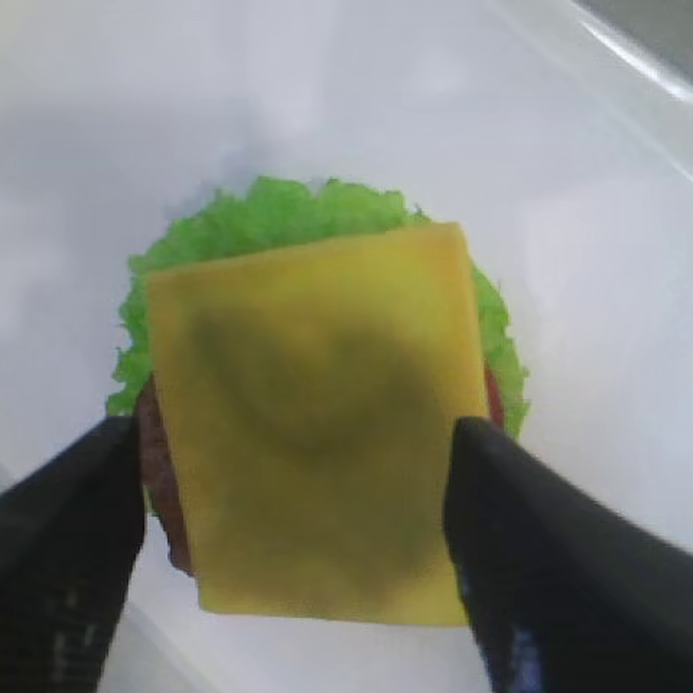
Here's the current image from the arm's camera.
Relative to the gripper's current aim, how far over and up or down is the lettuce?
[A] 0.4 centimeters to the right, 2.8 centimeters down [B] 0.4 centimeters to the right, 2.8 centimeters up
[B]
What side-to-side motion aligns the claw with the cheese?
0.7 centimeters to the right
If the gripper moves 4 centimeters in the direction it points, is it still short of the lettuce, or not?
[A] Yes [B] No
[A]
